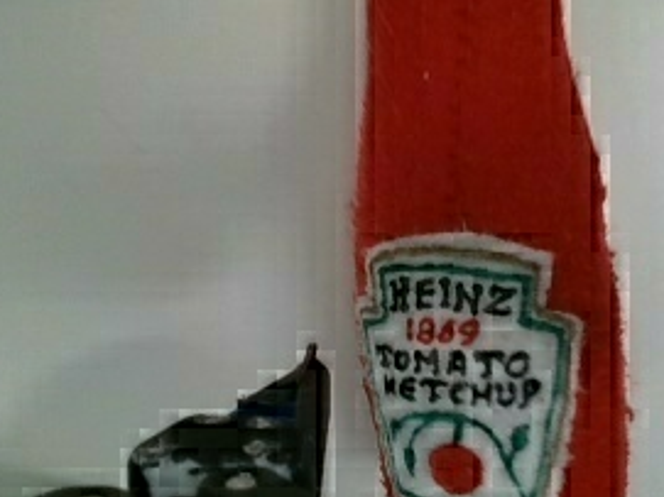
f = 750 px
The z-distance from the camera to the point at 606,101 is 19.8 centimeters.
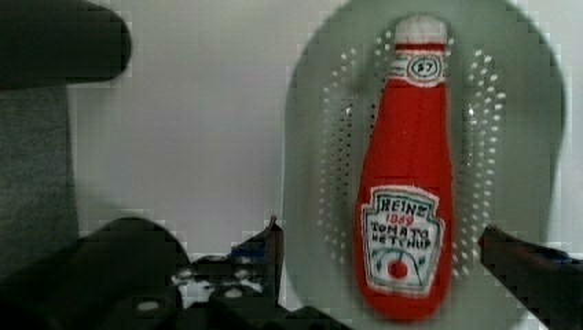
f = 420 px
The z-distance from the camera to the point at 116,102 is 31.8 centimeters.
